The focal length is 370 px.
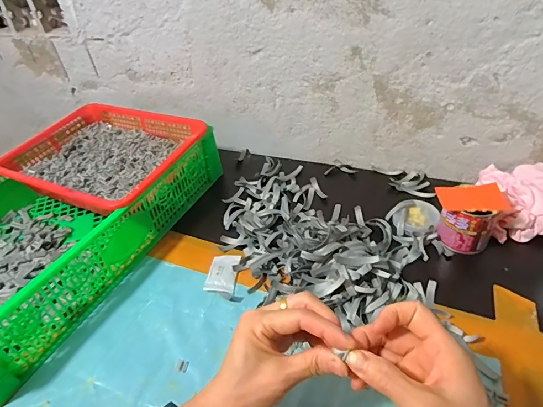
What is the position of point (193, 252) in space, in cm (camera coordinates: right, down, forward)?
(-11.6, 7.2, 54.8)

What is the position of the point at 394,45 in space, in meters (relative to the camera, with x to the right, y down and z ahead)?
(0.177, -0.228, 0.532)

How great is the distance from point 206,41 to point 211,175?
235mm

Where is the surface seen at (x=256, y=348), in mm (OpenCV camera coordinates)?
(-12, 114, 291)

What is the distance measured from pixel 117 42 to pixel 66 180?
0.29 m

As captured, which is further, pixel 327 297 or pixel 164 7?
pixel 164 7

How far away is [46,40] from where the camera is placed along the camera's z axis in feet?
2.57

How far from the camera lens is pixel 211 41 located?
642 millimetres

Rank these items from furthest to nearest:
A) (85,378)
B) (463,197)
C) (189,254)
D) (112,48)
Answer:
(112,48) → (189,254) → (463,197) → (85,378)

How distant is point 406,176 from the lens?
2.108 feet

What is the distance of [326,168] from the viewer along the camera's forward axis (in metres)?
0.68

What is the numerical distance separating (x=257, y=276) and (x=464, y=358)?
28.5cm

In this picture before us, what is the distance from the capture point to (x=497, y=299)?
448 mm

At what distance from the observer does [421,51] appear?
525mm

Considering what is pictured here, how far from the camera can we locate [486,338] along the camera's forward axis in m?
0.41

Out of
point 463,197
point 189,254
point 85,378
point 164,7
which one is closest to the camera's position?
point 85,378

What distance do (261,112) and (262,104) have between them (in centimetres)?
1.8

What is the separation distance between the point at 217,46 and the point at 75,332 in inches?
19.43

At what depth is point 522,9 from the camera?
456 mm

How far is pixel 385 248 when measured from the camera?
51.2 centimetres

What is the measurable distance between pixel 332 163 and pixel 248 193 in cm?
17.1

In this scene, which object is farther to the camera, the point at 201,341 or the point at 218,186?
the point at 218,186

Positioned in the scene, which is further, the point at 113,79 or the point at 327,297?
the point at 113,79
